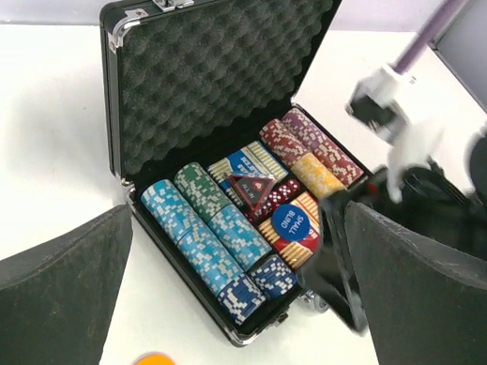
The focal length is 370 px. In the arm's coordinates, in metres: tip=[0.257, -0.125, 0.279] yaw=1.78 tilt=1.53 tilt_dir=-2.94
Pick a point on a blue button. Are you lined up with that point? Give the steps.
Blue button: pixel (290, 220)
Where the gripper would land if it went straight down: (174, 349)
Error right in the picture ≈ 0.120 m
Error up in the picture ≈ 0.142 m
Picture right, in the arm's axes = (cos(yaw), sin(yaw)) = (cos(1.78), sin(1.78)) = (-0.208, 0.978)
Picture up, in the arm's axes = (-sin(yaw), cos(yaw)) = (-0.978, -0.208)
Move = error right × picture right + error up × picture up = 0.120 × (-0.208, 0.978) + 0.142 × (-0.978, -0.208) = (-0.164, 0.088) m
Goal = tip + move = (0.257, -0.125) + (-0.164, 0.088) = (0.093, -0.037) m
Distance to move = √((-0.164)² + 0.088²) = 0.186 m
Lined up (within 0.02 m)? 0.186 ≥ 0.02, so no
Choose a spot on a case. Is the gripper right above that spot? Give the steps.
Case: pixel (206, 62)
Where the gripper would land if it went straight down: (174, 349)
Error right in the picture ≈ -0.008 m, after correcting for the viewing angle (in raw pixels, the point is right of the landing spot)
Error up in the picture ≈ 0.226 m
Picture right, in the arm's axes = (cos(yaw), sin(yaw)) = (cos(1.78), sin(1.78)) = (-0.208, 0.978)
Picture up, in the arm's axes = (-sin(yaw), cos(yaw)) = (-0.978, -0.208)
Move = error right × picture right + error up × picture up = -0.008 × (-0.208, 0.978) + 0.226 × (-0.978, -0.208) = (-0.219, -0.055) m
Goal = tip + move = (0.257, -0.125) + (-0.219, -0.055) = (0.038, -0.180) m
Distance to move = √((-0.219)² + (-0.055)²) = 0.226 m
Lined up (within 0.02 m)? 0.226 ≥ 0.02, so no
